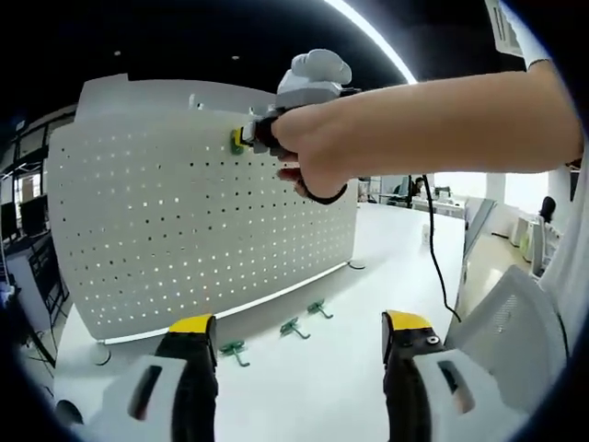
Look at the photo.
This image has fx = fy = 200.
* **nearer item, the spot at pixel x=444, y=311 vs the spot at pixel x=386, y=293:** The spot at pixel x=444, y=311
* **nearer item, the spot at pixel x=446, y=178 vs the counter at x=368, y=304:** The counter at x=368, y=304
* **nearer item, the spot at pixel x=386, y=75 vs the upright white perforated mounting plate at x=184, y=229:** The upright white perforated mounting plate at x=184, y=229
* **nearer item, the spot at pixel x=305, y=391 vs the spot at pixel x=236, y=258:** The spot at pixel x=305, y=391
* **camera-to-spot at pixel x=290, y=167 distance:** 37.3 cm
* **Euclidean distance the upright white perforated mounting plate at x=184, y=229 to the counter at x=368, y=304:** 39.1 cm
